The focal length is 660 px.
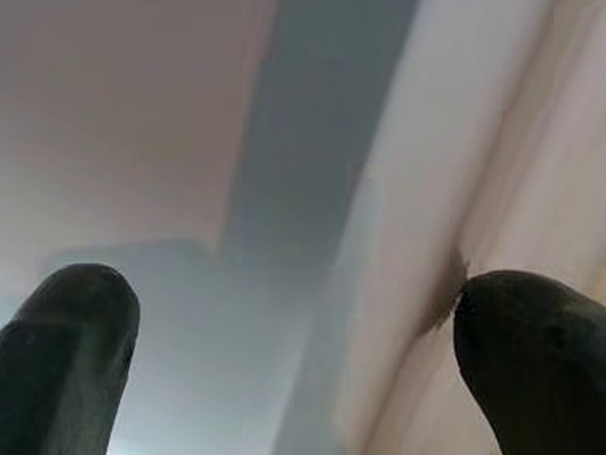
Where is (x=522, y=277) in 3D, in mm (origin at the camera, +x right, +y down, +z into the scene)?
(30, 7, 94)

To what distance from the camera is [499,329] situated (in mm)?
91

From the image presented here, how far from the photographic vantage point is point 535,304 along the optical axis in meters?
0.085

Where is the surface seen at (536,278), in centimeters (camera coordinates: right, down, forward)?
(3.5, 0.8, 10.0)

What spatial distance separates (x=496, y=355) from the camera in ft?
0.301

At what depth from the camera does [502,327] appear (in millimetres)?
90

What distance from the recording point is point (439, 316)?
9.0 cm

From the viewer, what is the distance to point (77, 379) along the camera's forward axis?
0.068m

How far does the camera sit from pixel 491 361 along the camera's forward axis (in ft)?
0.306

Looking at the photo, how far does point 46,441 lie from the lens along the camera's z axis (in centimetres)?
5.9

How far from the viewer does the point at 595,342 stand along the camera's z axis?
0.074 metres
